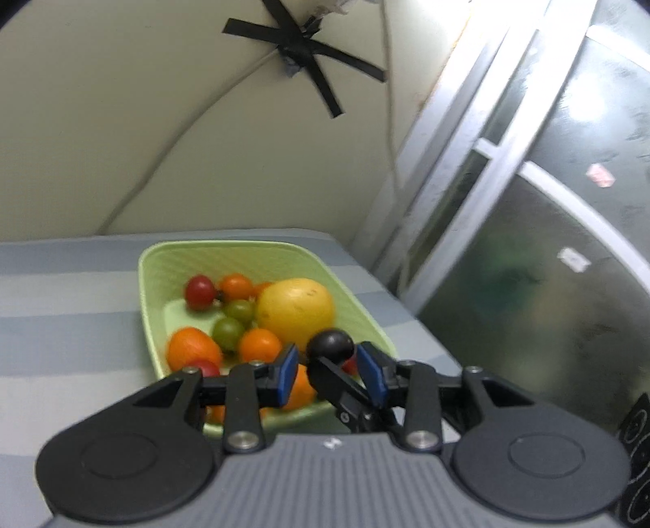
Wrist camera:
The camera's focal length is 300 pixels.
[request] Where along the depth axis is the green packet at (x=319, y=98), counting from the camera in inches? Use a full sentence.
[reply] There isn't a green packet in this view.
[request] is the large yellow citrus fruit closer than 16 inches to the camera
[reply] Yep.
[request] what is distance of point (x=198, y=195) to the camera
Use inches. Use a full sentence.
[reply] The z-distance from the camera to point (x=198, y=195) is 13.4 inches.
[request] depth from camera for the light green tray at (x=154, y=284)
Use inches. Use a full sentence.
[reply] The light green tray at (x=154, y=284) is at a depth of 8.6 inches.
